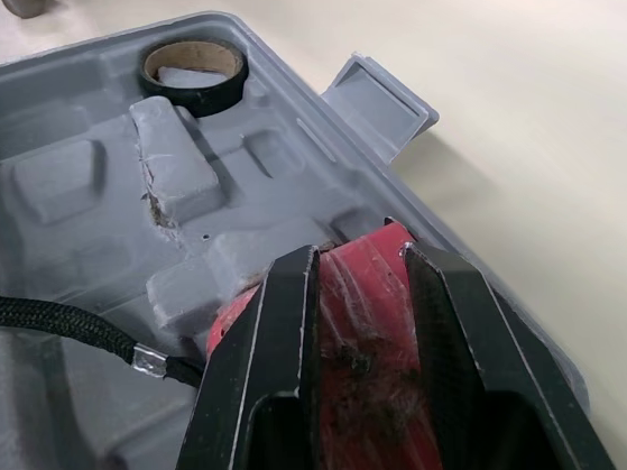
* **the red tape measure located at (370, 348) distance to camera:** 88 mm.
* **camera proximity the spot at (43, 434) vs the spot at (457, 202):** The spot at (43, 434).
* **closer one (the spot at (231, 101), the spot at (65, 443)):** The spot at (65, 443).
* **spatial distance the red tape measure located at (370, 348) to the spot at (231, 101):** 110 mm.
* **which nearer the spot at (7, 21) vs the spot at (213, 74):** The spot at (213, 74).
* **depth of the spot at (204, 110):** 157 mm.
